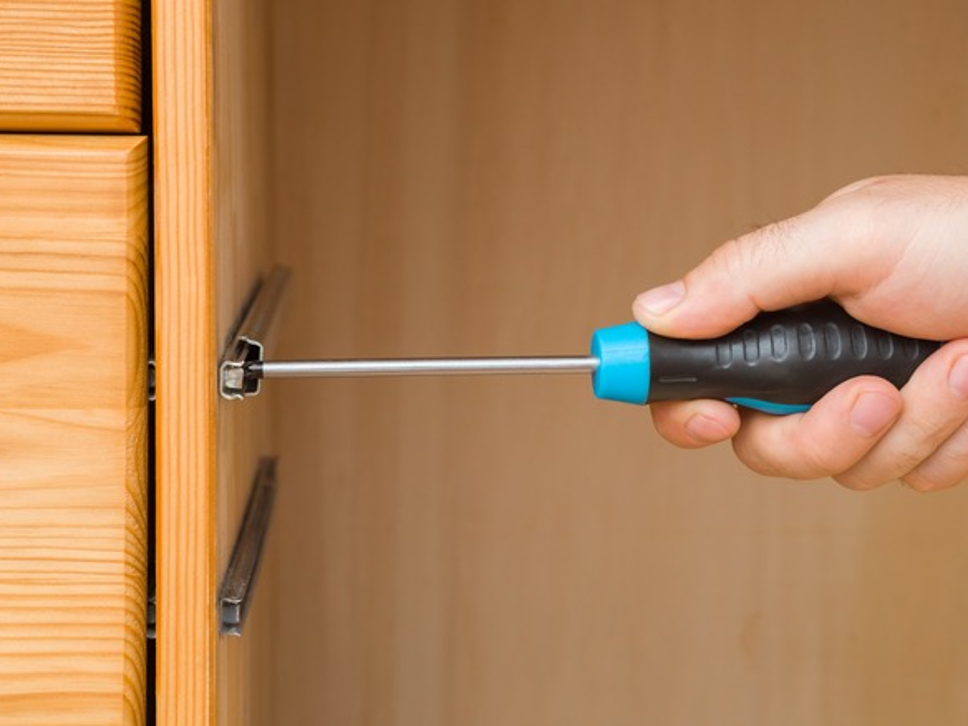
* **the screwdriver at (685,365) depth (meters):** 0.57
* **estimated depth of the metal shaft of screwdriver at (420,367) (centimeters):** 56
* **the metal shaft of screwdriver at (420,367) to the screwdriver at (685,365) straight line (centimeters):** 8
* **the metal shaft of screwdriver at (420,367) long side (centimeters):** 10
